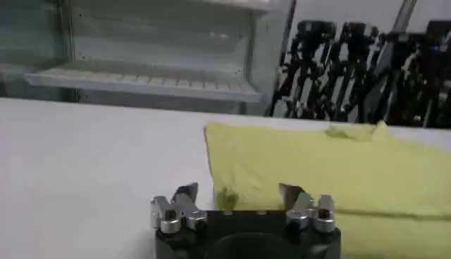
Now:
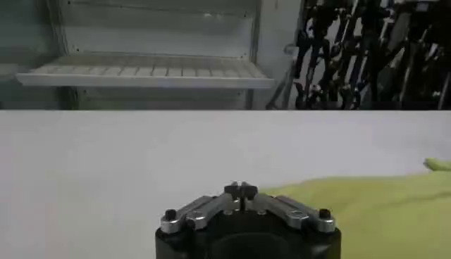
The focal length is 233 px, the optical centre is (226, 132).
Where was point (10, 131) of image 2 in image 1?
[13, 114]
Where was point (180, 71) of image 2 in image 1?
[176, 81]
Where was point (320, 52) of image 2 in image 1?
[309, 72]
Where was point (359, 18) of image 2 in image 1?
[345, 44]
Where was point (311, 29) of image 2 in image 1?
[300, 51]
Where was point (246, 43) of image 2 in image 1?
[241, 61]
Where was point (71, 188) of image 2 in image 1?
[59, 158]
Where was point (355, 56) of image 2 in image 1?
[341, 78]
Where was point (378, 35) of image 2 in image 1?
[364, 61]
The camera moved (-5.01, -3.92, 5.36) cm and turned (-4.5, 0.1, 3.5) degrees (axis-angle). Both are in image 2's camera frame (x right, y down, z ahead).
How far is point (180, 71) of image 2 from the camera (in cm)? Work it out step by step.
Match in image 1: (176, 81)
Lens distortion: small
Corrected for the turn = (176, 81) rotated by (4.5, -0.1, -3.5) degrees = (171, 65)
Parallax in x = 171 − 180 = -9 px, too small to triangulate
Depth by eye ≈ 94.0 cm
